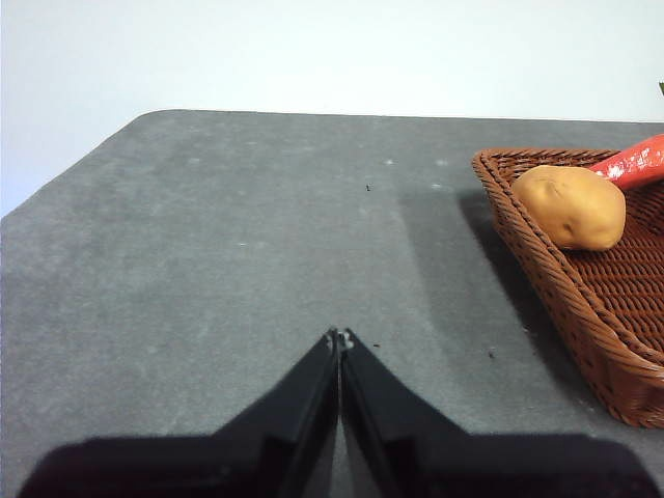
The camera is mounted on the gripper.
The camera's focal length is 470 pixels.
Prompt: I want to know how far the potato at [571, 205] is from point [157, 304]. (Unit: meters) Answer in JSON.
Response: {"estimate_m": 0.310}

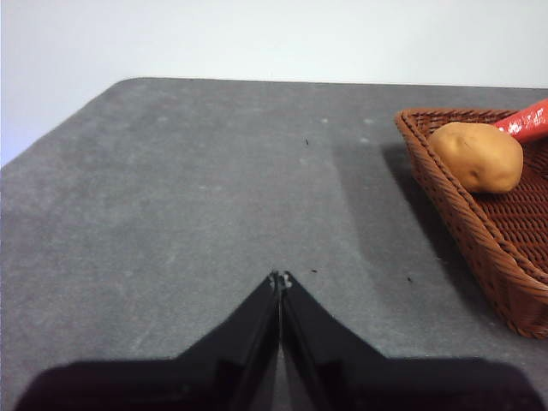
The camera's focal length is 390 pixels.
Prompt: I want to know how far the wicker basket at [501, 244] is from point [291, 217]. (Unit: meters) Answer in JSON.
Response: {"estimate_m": 0.179}

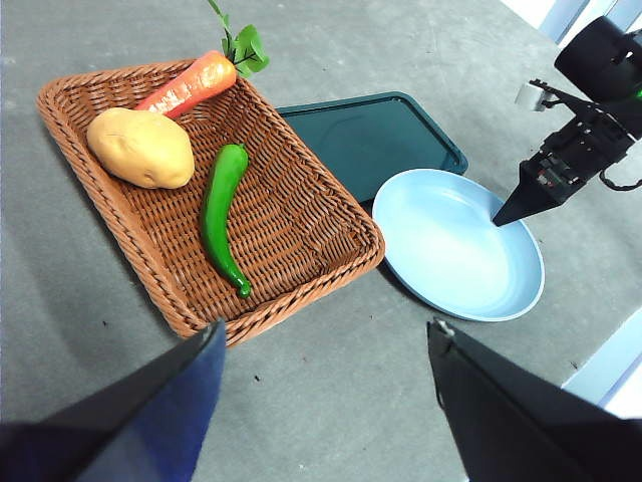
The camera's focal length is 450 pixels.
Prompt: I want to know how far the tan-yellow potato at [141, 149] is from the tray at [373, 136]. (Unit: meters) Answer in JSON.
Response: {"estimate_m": 0.305}

